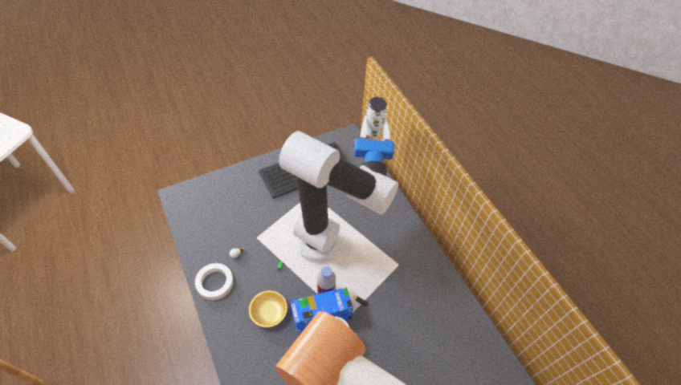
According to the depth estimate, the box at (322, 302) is 4.1 feet from the camera.
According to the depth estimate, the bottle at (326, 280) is 4.1 feet from the camera.
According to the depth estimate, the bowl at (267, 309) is 4.3 feet from the camera.
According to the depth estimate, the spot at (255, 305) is 4.3 feet from the camera.
